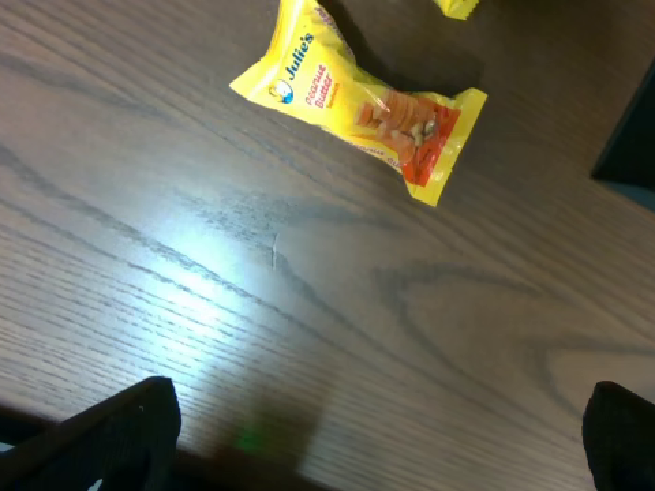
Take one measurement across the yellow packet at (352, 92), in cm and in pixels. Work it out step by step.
True size ≈ 10.7 cm
Edge pixels: (271, 48), (459, 151)
Size in pixels = sqrt((459 - 271)^2 + (151 - 48)^2) = 214 px
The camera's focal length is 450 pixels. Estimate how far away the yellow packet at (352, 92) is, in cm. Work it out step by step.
Depth = focal length * true size / size in pixels = 450 * 10.7 / 214 = 22.5 cm
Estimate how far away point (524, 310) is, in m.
0.29
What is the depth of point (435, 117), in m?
0.22
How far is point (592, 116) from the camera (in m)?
0.27
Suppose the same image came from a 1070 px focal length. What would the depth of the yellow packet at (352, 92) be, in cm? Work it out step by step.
Depth = focal length * true size / size in pixels = 1070 * 10.7 / 214 = 53.5 cm
